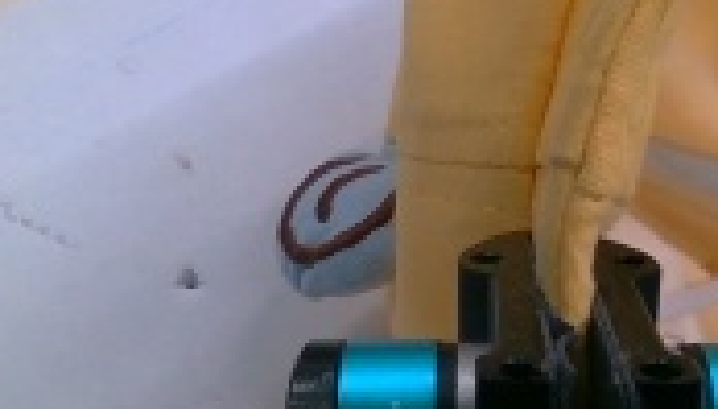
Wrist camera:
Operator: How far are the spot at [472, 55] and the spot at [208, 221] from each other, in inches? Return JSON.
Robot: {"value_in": 3.8}
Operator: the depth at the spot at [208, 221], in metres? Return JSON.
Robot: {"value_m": 0.227}
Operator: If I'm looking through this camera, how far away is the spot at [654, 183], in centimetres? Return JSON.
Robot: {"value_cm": 21.6}
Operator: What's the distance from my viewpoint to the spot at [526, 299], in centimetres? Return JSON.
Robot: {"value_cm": 9.9}
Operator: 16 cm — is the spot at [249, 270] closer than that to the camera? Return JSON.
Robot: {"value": false}
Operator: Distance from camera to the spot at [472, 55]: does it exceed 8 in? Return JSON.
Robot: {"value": false}
